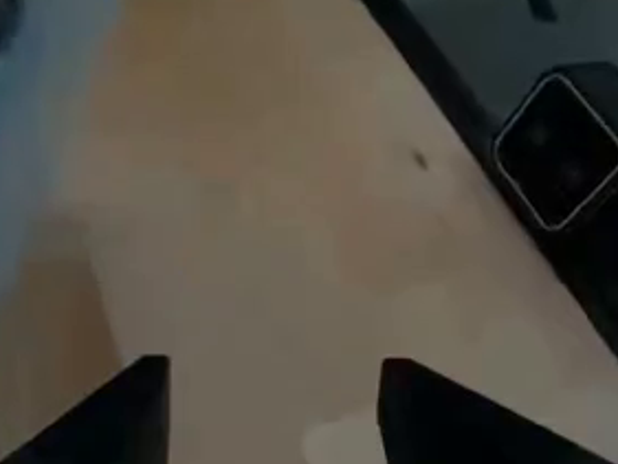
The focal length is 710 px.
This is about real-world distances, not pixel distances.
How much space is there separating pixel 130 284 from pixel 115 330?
1.8 cm

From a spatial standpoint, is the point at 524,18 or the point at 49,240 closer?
the point at 49,240

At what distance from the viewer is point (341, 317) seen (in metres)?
0.238

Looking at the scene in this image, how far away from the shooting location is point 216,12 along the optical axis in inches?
12.67

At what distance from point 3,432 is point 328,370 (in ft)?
0.325

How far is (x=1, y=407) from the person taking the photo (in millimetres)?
191

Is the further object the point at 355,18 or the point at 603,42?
the point at 603,42

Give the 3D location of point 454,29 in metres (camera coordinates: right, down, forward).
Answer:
(0.315, -0.451, 1.674)

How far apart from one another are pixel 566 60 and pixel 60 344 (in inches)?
66.37

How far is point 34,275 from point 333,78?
15.6 cm

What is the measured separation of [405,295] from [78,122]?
0.448ft

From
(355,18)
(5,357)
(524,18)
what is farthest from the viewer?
(524,18)

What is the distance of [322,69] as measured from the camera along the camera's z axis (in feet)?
1.029

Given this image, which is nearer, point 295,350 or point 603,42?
point 295,350

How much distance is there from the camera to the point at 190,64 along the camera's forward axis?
0.296m

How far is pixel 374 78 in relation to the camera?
0.317 meters

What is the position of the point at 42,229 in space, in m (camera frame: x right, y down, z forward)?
(-0.090, -0.001, 0.230)

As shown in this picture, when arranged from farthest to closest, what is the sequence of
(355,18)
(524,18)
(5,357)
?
(524,18) > (355,18) > (5,357)

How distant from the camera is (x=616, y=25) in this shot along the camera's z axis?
6.052 ft

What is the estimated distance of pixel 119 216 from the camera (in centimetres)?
24.1

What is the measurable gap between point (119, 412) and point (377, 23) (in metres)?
0.295

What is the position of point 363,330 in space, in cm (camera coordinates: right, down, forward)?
(1.7, 3.2, 23.7)

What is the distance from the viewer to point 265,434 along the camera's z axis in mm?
206
